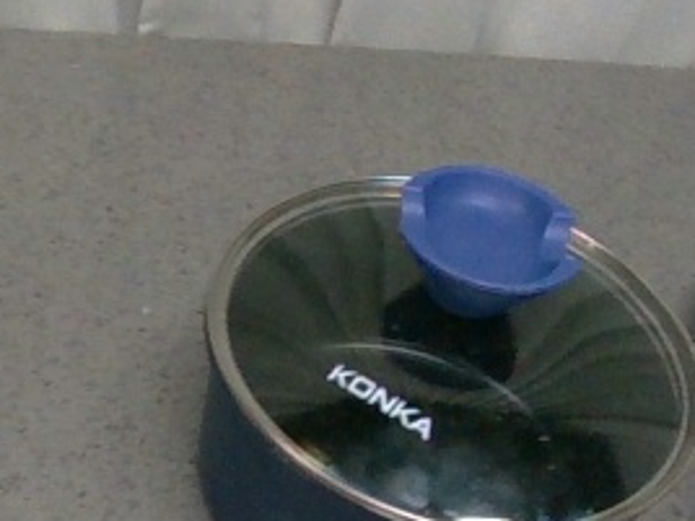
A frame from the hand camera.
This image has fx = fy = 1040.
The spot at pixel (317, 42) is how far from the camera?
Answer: It's about 69.2cm away.
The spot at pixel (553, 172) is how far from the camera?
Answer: It's about 62.3cm away.
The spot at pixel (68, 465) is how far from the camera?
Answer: It's about 38.4cm away.
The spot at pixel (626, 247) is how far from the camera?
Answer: It's about 57.8cm away.
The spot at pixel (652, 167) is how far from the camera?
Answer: It's about 64.9cm away.
